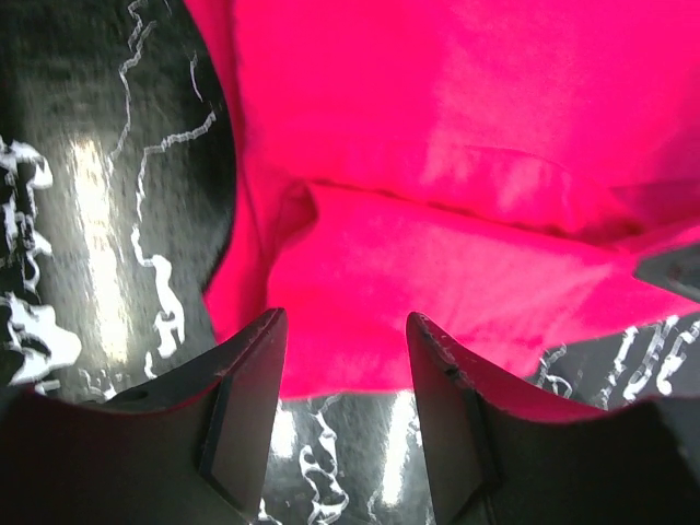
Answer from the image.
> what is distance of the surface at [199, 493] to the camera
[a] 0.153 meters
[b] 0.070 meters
b
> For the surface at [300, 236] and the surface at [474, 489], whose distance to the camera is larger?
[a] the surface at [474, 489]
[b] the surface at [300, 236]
b
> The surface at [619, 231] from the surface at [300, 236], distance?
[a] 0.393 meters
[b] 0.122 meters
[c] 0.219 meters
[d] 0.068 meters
c
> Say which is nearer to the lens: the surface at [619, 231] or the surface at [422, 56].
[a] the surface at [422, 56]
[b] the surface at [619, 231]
a
